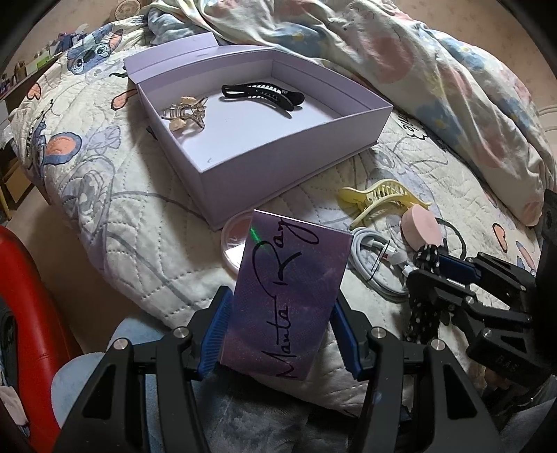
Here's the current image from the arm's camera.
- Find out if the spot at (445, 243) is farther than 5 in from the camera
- yes
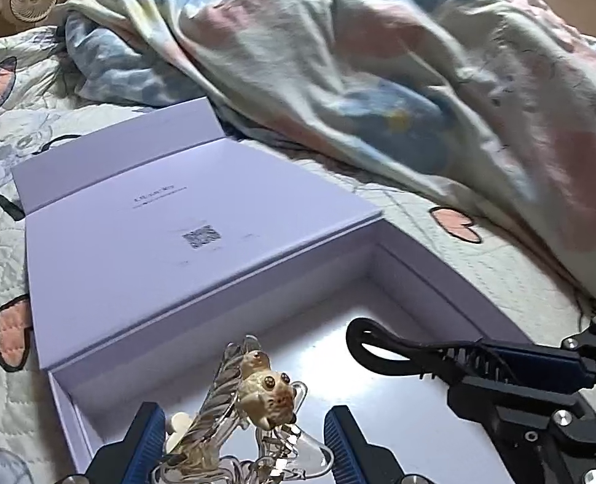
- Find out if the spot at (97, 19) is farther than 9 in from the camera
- yes
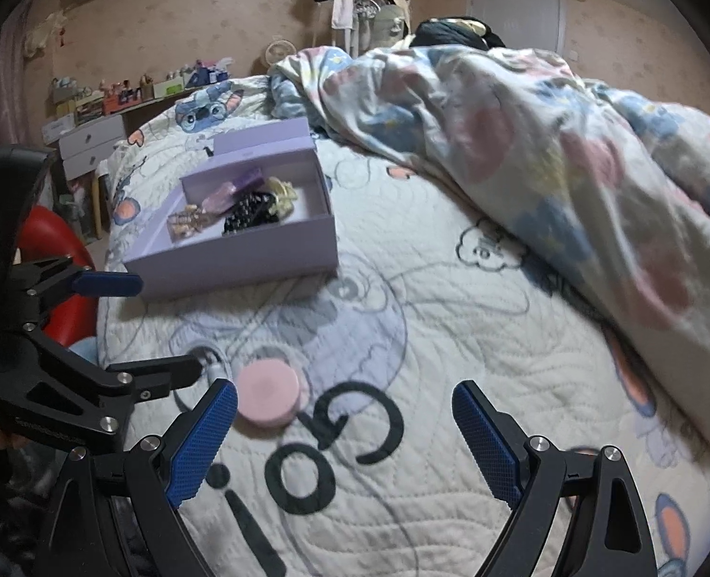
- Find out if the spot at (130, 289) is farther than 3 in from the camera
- yes
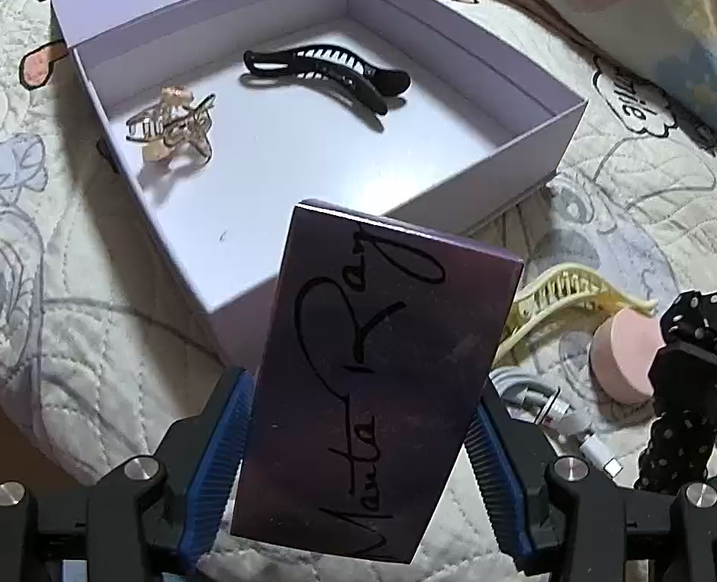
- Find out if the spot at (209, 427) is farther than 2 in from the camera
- yes
